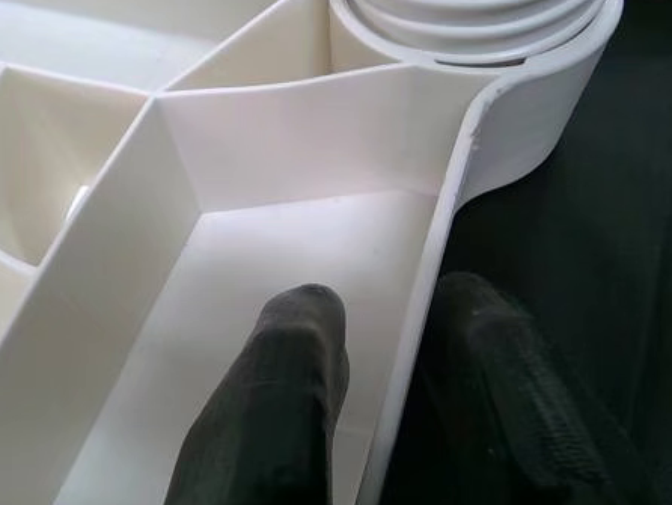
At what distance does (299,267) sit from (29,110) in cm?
8.0

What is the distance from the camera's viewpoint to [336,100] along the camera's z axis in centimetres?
13.7

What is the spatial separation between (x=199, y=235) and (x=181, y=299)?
2.0 centimetres

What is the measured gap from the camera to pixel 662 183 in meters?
0.172

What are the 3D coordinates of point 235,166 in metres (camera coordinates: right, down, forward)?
(-0.025, -0.022, 0.155)

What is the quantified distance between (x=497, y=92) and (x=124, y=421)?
0.354 feet

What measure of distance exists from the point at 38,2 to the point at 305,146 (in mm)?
146

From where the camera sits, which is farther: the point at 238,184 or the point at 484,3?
the point at 238,184

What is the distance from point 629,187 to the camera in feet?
0.565

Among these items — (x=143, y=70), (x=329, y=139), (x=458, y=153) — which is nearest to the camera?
(x=458, y=153)

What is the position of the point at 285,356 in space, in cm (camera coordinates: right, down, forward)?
(-0.6, 1.2, 6.9)

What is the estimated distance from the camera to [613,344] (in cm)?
14.6

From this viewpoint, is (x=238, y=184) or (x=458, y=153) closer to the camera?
(x=458, y=153)

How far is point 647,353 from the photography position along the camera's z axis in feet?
0.472

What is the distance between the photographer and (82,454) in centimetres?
13.4

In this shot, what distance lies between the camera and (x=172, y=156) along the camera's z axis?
0.496 ft

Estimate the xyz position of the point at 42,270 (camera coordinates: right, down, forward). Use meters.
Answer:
(-0.055, 0.003, 0.114)

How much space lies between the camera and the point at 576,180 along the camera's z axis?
0.174 m

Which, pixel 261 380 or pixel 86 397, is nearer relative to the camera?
pixel 261 380

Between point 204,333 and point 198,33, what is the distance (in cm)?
11.6

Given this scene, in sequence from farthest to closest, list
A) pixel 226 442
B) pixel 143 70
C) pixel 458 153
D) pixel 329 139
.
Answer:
pixel 143 70 → pixel 329 139 → pixel 458 153 → pixel 226 442

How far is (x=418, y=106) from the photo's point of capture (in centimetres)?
13.7

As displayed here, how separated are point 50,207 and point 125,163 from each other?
4.8cm
